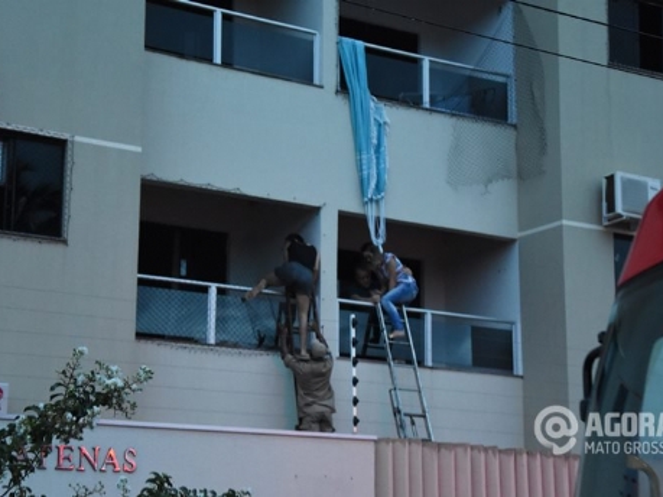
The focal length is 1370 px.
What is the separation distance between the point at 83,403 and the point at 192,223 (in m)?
11.7

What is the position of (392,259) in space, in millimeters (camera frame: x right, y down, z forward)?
(749, 134, 16911)

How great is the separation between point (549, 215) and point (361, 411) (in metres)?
3.69

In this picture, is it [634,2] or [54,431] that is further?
[634,2]

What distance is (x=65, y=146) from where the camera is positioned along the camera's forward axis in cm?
1456

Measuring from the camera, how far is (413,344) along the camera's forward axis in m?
17.1

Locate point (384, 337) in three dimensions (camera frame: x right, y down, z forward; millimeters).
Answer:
(649, 1079, 16629)

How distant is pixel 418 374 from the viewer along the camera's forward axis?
1665 centimetres

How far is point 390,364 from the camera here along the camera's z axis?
54.0 ft

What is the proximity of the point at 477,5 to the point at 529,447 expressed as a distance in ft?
20.8

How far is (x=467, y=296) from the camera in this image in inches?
755

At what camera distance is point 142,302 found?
1535cm

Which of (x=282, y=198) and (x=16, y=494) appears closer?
(x=16, y=494)

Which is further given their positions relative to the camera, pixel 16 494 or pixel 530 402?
pixel 530 402

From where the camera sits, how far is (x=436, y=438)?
16.7 metres

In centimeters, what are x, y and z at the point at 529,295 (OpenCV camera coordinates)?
(259, 62, 1795)

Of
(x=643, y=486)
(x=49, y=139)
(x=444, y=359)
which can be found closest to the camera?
(x=643, y=486)

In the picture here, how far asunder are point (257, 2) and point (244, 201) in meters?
2.73

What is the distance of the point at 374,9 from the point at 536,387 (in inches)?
206

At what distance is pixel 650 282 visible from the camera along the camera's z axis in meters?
6.04

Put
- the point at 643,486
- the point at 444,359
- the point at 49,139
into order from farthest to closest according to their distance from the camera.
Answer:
the point at 444,359 → the point at 49,139 → the point at 643,486

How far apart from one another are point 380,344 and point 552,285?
2.46 m

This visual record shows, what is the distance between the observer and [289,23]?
17.9m
